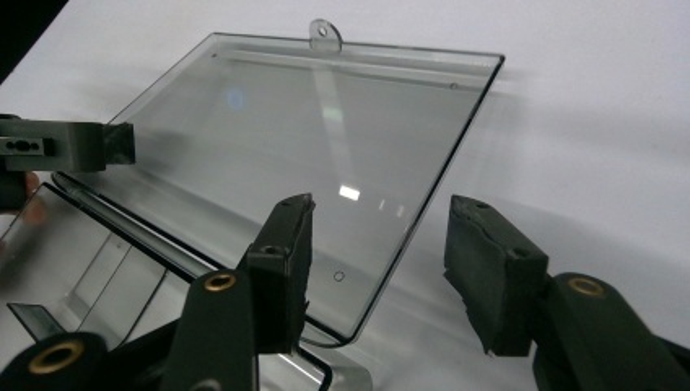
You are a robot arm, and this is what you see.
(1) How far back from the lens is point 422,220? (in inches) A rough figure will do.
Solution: 5 in
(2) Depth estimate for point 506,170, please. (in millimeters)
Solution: 135 mm
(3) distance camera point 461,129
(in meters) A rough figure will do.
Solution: 0.15 m
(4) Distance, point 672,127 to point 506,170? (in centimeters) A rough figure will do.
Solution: 5 cm
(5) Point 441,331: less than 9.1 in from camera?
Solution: Yes
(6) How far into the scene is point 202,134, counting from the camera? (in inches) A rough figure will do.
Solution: 9 in
